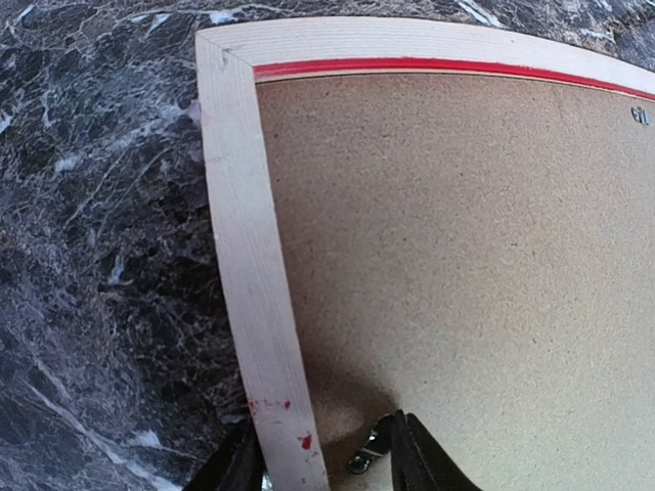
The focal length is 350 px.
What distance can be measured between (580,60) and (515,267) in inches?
4.42

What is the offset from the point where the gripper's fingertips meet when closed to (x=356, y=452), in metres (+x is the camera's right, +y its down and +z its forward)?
(0.009, 0.009, 0.002)

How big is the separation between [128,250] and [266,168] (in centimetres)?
4.9

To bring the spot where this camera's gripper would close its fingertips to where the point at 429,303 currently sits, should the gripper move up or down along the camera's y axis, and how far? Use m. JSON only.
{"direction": "up", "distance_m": 0.037}

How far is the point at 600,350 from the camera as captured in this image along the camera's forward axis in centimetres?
10.9

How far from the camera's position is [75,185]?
9.2 cm

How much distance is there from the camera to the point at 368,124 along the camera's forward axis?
10.1 centimetres

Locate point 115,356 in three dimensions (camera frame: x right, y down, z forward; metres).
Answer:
(-0.063, 0.034, 0.093)

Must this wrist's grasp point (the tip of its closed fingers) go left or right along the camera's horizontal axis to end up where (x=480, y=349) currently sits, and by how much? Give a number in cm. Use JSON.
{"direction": "right", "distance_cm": 5.0}

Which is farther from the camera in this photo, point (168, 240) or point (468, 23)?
point (468, 23)

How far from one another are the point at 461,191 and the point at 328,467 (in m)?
0.095

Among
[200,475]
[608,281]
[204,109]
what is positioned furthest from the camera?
[608,281]

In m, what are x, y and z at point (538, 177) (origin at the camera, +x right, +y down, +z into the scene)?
(0.080, -0.025, 0.109)

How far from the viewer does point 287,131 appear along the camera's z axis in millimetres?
97

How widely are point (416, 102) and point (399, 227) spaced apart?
0.136 ft

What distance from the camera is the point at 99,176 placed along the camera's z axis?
0.308ft

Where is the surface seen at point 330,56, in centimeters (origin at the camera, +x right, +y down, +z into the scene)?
(0.3, -5.7, 9.5)

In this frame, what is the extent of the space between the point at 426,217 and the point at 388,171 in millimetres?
18

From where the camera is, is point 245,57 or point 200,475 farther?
point 245,57

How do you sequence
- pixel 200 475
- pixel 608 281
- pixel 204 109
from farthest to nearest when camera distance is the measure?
pixel 608 281, pixel 204 109, pixel 200 475

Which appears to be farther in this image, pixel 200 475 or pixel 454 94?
pixel 454 94

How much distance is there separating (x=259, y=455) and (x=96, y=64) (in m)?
0.137

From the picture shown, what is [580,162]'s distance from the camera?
0.372 ft

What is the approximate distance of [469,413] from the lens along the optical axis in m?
0.100

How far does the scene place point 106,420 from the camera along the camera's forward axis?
0.090 metres

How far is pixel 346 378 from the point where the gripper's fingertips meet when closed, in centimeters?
1.8

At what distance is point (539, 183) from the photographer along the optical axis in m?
0.109
